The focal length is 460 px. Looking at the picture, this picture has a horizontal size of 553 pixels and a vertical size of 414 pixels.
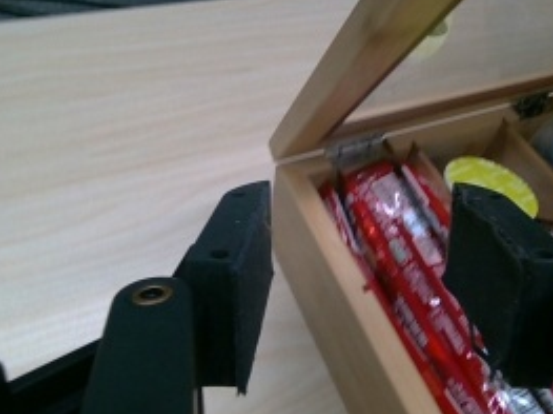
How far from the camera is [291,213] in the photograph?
23.7cm

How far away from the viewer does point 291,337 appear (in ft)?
0.853

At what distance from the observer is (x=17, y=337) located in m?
0.254

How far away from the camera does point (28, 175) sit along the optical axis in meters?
0.318

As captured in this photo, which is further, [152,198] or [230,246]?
[152,198]

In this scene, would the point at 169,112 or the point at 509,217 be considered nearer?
the point at 509,217

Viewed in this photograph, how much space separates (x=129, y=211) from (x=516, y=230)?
0.266m

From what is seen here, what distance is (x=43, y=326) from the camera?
0.258 m

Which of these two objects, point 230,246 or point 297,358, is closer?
point 230,246

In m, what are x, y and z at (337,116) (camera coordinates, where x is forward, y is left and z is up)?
(0.203, -0.028, 0.041)

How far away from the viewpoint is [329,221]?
21.8 cm

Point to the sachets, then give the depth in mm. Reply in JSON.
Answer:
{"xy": [404, 251], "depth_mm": 217}

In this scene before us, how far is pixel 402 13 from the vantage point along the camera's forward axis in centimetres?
13.6

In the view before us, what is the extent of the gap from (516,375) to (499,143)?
234 mm

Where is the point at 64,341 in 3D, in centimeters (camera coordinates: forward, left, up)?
(25.4, 11.1, -7.1)

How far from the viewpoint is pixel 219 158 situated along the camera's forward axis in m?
0.337

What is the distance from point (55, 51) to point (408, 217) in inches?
13.08

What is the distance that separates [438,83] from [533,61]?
0.068 metres
